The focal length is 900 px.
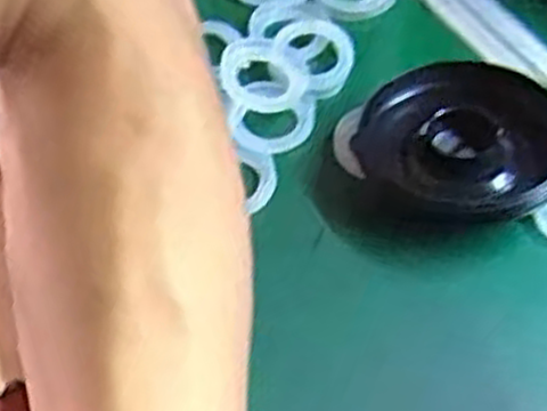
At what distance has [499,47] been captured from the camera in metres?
0.66

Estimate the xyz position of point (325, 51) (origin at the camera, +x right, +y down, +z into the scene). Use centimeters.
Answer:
(3.5, -10.6, 62.8)

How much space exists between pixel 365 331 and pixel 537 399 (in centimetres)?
9.5

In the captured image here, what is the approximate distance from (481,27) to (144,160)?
49.4 cm

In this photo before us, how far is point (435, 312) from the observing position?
50.8cm

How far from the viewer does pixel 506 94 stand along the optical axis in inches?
21.67

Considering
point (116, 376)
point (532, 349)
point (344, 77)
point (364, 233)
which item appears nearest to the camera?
point (116, 376)

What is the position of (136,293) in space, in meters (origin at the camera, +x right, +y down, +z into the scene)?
(-0.031, 0.020, 0.202)

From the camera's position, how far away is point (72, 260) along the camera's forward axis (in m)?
0.21

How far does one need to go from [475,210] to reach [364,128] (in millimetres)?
91

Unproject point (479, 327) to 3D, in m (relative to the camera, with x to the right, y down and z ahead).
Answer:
(0.112, 0.067, 0.500)

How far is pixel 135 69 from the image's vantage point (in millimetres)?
228

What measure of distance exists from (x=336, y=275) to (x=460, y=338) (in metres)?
0.08

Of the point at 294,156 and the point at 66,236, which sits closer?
the point at 66,236

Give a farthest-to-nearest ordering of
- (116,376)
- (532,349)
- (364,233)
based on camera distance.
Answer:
(364,233)
(532,349)
(116,376)

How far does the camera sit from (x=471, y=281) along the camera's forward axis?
1.709 feet

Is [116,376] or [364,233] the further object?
[364,233]

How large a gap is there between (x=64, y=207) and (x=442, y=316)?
1.079 ft

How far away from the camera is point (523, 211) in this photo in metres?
0.52

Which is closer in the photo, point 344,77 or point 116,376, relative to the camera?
point 116,376

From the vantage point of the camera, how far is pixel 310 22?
0.64 meters

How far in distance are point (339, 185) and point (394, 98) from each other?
6.8 cm

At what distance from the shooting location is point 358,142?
57.6 centimetres
